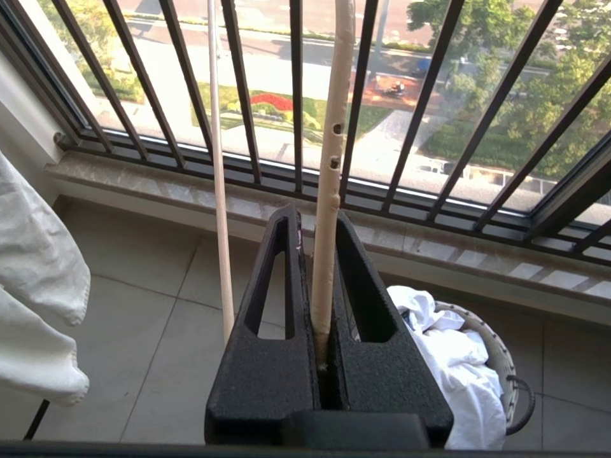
**Question:** Distance from the spot at pixel (452, 170) to the spot at pixel (609, 401)? (Unit: cm) Answer in JSON.
**Answer:** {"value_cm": 91.9}

**Question:** Who's closer to the camera, the spot at pixel (452, 170) or the spot at pixel (204, 242)? Answer in JSON.
**Answer:** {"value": "spot at pixel (452, 170)"}

**Question:** Can you tell if the spot at pixel (548, 147) is closer to the camera than the spot at pixel (39, 69)? Answer in JSON.
**Answer:** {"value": true}

**Question:** Which lies at a shorter distance from the camera: the spot at pixel (187, 402) or the spot at pixel (188, 50)? Answer in JSON.
**Answer:** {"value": "spot at pixel (188, 50)"}

**Question:** Estimate, in the real 3D scene, the distance from the spot at pixel (548, 147) to the spot at pixel (39, 69). (Unit: cm) Answer in JSON.
**Answer:** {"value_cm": 132.4}

